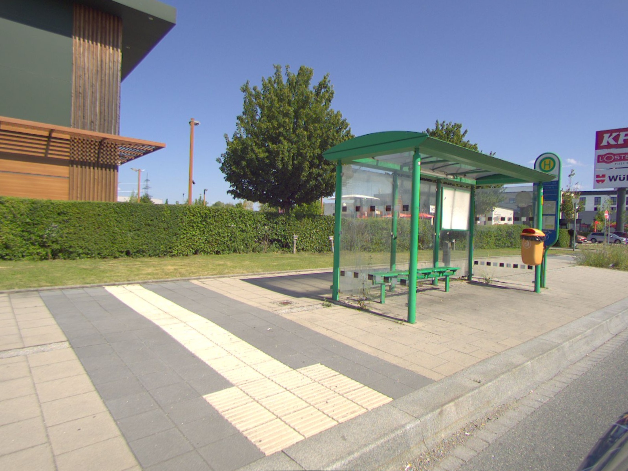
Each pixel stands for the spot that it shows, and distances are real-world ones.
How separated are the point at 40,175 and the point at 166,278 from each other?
1008cm

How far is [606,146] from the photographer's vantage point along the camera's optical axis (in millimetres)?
71917

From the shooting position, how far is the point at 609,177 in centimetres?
7158

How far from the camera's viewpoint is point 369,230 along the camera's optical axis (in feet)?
54.3

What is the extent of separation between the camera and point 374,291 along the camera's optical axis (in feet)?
23.8

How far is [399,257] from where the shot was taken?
13.2 meters

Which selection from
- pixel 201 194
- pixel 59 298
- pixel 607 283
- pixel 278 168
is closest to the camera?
pixel 59 298

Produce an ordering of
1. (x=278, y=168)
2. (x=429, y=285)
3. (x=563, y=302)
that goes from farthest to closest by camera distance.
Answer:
(x=278, y=168), (x=429, y=285), (x=563, y=302)

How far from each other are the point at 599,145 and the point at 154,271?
87.3m

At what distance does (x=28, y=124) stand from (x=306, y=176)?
9374 mm

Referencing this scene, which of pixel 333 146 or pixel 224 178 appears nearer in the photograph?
pixel 333 146

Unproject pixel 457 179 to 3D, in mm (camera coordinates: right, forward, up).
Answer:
(3169, 8634, 1192)

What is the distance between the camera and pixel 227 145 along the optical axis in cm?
1287

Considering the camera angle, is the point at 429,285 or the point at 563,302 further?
the point at 429,285

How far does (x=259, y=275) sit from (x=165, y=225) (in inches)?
157

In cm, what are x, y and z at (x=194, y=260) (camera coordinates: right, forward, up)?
(-313, 1016, -62)

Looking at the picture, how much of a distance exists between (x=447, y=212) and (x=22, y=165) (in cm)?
1422

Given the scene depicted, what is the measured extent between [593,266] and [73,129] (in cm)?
1897

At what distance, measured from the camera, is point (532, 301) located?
704 cm

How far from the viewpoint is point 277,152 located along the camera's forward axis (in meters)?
12.2

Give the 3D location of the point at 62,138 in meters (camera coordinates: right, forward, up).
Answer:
(-9.30, 14.30, 3.44)

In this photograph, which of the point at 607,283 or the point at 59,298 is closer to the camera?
the point at 59,298

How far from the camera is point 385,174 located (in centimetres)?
711
